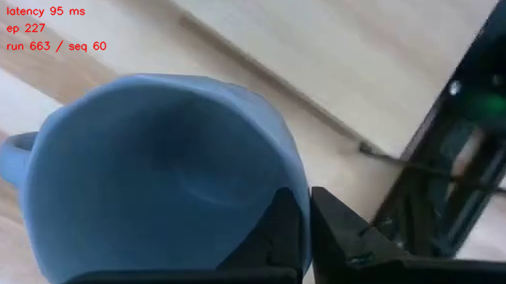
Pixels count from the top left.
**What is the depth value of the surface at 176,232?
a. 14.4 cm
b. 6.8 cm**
a

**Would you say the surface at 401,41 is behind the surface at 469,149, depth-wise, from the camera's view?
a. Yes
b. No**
b

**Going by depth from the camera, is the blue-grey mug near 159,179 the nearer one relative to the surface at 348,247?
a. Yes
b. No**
b

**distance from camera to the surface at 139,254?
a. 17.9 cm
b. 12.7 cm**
b

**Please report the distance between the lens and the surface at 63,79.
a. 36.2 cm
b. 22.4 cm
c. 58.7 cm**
b

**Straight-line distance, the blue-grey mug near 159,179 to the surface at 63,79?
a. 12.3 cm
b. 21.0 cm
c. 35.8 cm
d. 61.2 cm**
a

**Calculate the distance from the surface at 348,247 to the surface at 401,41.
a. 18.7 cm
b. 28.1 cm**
a

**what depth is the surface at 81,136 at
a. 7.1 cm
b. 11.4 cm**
b

